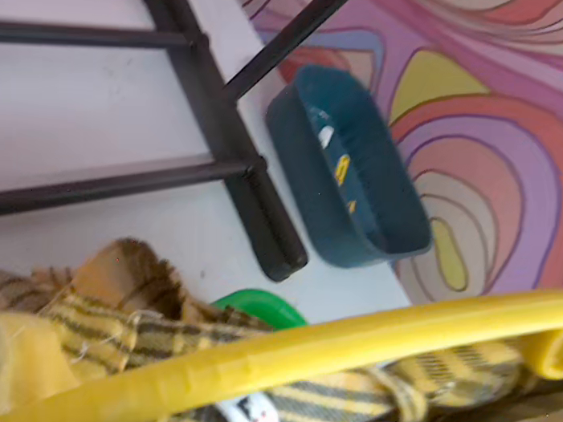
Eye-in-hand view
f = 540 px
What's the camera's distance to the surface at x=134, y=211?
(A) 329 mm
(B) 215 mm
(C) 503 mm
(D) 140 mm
C
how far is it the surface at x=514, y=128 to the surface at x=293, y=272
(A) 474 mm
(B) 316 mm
B
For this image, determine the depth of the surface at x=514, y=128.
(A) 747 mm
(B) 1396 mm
A
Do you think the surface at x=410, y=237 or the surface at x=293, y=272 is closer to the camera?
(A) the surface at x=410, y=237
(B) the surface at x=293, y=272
B
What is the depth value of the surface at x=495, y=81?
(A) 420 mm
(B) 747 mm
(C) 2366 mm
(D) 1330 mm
B
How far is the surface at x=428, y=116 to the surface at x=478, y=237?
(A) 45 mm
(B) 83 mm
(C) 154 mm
C
